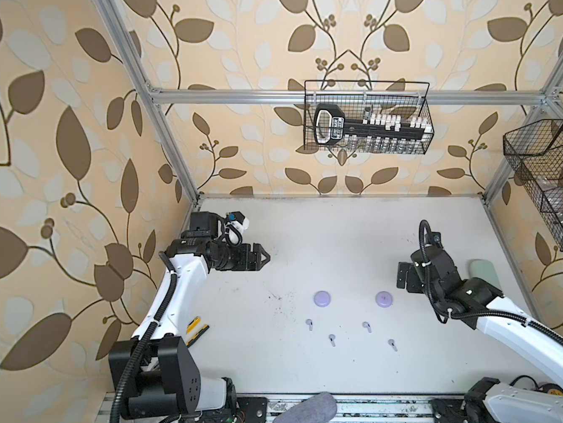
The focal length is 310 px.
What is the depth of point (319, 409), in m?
0.729
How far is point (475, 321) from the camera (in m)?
0.536
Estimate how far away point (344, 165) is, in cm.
115.0
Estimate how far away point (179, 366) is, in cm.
41.5
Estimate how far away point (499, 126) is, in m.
1.012
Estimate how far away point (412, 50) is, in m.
0.846
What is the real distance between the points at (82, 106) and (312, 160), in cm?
66.9
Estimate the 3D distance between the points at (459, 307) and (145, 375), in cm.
51.7
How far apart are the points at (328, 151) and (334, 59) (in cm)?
31.2
